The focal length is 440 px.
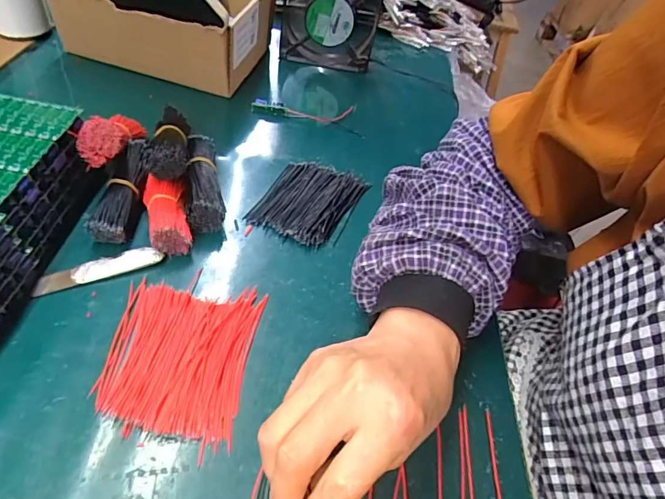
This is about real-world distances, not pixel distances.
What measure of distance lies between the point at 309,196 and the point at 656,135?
0.261m

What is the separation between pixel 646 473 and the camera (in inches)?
8.52

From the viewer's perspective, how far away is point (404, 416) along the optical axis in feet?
0.675

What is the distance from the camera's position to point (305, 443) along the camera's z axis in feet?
0.685

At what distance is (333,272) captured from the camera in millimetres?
370

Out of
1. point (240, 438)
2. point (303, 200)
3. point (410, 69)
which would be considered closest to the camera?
point (240, 438)

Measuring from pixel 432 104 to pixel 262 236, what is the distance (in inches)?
12.74

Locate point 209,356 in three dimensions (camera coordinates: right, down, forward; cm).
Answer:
(-8.3, 7.2, 29.4)

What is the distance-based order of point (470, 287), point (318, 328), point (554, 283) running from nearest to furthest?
1. point (470, 287)
2. point (318, 328)
3. point (554, 283)

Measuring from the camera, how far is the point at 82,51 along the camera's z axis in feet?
1.654

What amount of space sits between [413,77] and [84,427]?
550 millimetres

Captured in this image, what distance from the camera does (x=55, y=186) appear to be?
0.337 m

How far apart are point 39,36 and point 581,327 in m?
0.637

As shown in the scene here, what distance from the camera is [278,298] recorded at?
343 millimetres

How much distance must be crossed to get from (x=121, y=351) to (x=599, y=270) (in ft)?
1.006

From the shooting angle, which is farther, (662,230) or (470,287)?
(470,287)

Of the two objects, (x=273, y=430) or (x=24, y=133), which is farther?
(x=24, y=133)

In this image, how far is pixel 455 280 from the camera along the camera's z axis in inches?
11.75

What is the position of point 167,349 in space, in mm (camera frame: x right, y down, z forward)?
(-110, 67, 290)

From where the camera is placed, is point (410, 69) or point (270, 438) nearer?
point (270, 438)

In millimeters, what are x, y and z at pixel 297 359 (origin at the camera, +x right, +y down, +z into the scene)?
(-25, 77, 313)

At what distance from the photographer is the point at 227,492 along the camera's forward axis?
251 mm

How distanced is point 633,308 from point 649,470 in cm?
7.6
